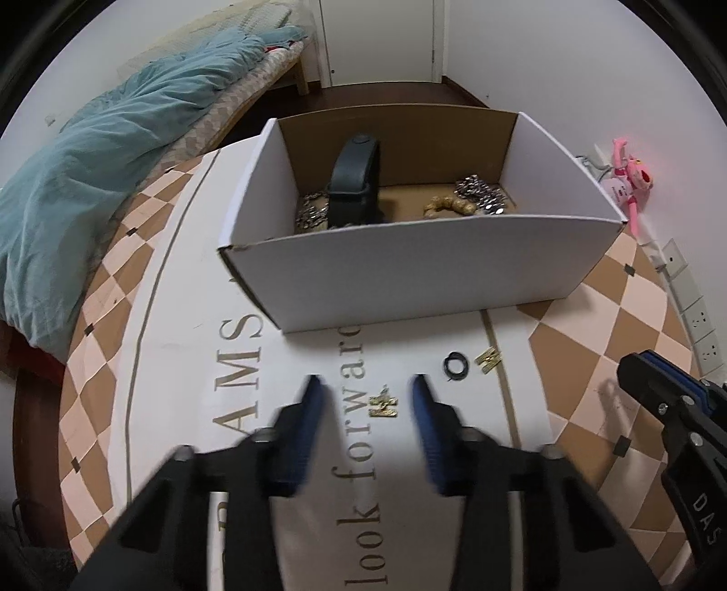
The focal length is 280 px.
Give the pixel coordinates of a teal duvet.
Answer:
(91, 182)

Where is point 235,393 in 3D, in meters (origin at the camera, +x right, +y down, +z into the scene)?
(-0.068, 0.045, 0.131)

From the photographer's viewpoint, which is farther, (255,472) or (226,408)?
(226,408)

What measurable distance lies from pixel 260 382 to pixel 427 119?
0.19m

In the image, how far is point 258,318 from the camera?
153 millimetres

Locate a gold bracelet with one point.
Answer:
(450, 205)

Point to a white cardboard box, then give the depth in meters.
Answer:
(423, 273), 0.110 meters

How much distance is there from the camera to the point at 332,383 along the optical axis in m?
0.13

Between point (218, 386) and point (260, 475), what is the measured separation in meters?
0.09

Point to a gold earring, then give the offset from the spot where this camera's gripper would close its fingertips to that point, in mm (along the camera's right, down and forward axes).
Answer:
(383, 405), offset (9, 10, -6)

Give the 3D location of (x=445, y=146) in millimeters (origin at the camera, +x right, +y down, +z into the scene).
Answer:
(58, -118, 171)

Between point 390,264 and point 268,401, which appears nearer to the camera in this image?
point 390,264

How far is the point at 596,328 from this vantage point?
0.438 ft

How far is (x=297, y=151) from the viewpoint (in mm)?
166

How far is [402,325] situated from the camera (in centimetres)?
14.5

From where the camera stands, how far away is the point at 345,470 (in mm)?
111

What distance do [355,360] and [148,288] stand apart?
0.577 ft

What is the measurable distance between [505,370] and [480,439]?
2.57 inches

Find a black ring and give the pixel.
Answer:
(455,364)

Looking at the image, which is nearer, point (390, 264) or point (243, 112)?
point (390, 264)

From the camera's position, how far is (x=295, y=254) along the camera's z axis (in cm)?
9.1

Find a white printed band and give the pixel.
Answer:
(359, 500)

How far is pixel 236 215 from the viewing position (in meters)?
0.09
